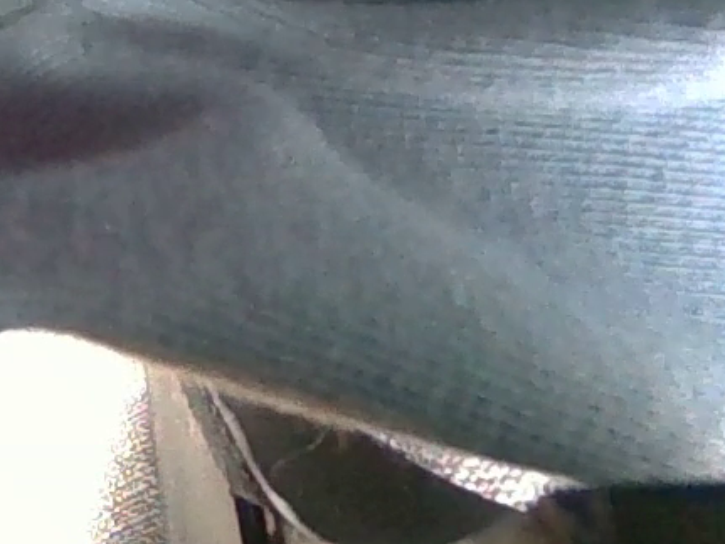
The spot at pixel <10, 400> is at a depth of 4.8 inches.
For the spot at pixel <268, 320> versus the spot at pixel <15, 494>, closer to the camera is the spot at pixel <268, 320>.
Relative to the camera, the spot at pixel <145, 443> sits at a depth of 5.0 inches.
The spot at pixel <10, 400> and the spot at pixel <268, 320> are 2.8 inches apart.
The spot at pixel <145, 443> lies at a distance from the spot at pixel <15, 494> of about 0.6 inches.
